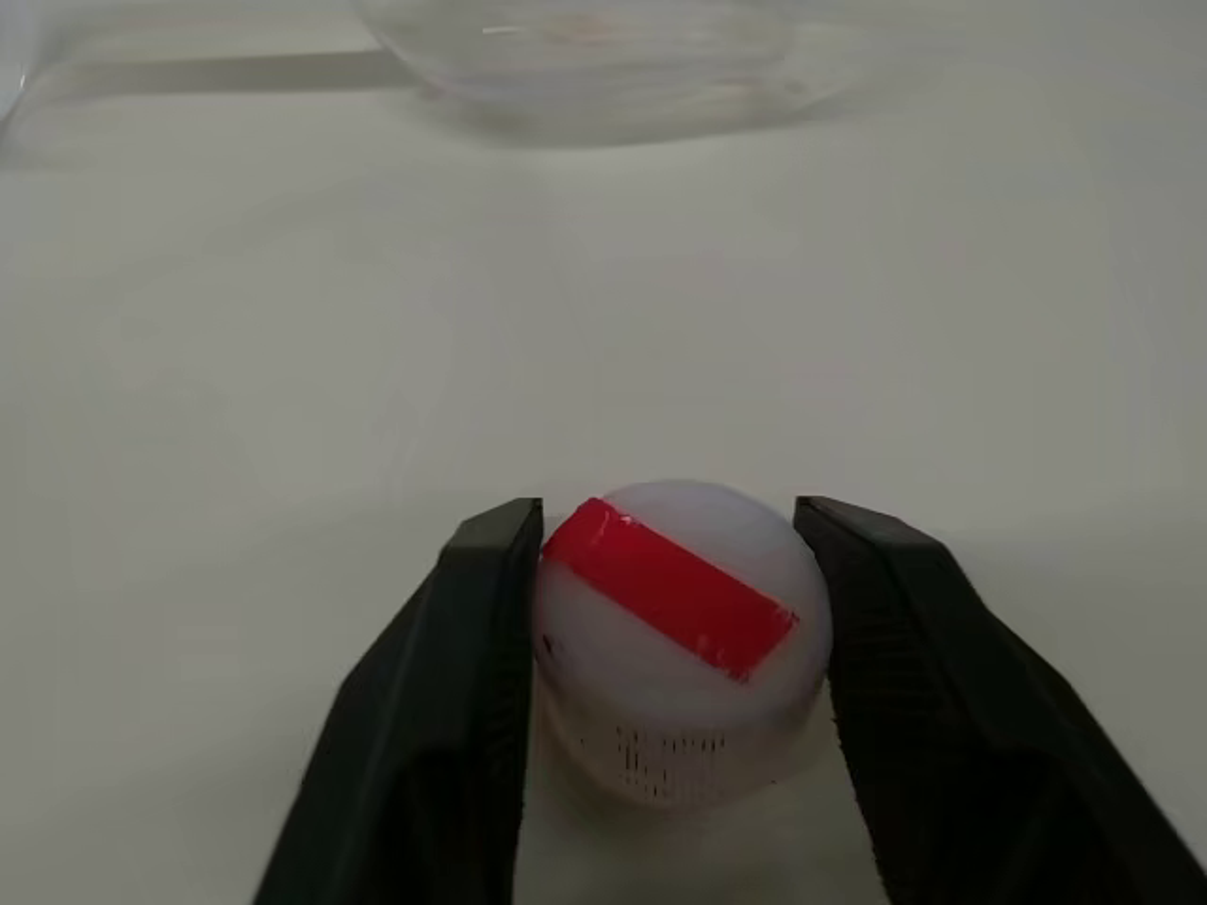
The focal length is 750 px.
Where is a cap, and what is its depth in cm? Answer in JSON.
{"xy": [676, 638], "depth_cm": 7.9}
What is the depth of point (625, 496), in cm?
9.1
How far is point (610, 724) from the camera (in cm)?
8.0
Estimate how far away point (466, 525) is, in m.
0.089
